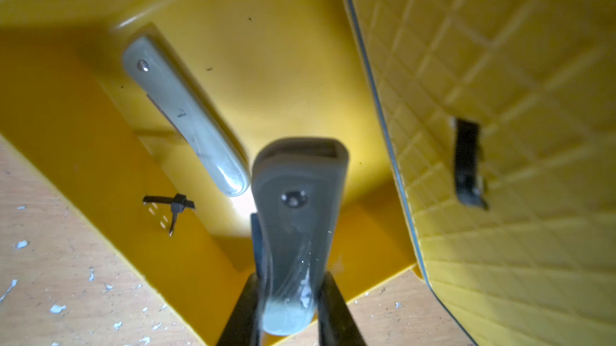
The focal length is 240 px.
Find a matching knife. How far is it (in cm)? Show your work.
Pixel: (184, 118)
Edge pixels: (174, 128), (203, 105)
Apparent span = sqrt((203 - 174)^2 + (128 - 105)^2) = 37 px
Real span: about 2.1 cm
Distance = focal length * real span / apparent span = 240 * 2.1 / 37 = 13.6 cm
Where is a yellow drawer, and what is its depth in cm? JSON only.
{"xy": [48, 100], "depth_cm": 9.6}
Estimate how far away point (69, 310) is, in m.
0.173
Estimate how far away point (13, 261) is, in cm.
15.4
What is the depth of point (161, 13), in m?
0.129
